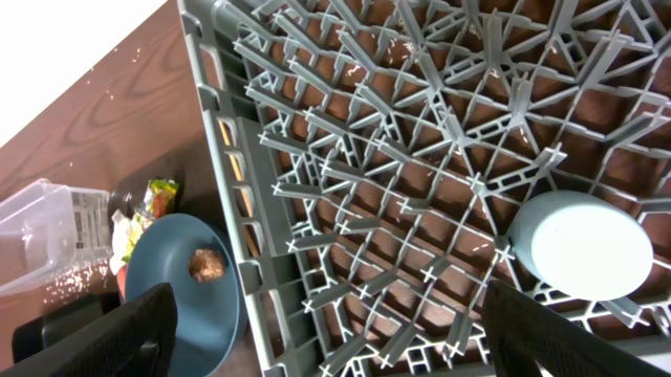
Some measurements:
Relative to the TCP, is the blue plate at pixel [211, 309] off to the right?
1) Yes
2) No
2
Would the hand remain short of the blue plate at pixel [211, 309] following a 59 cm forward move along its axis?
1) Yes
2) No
2
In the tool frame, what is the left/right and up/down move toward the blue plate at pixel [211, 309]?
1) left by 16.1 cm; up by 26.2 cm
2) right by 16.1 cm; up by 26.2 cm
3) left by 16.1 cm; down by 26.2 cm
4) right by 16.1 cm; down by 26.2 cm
3
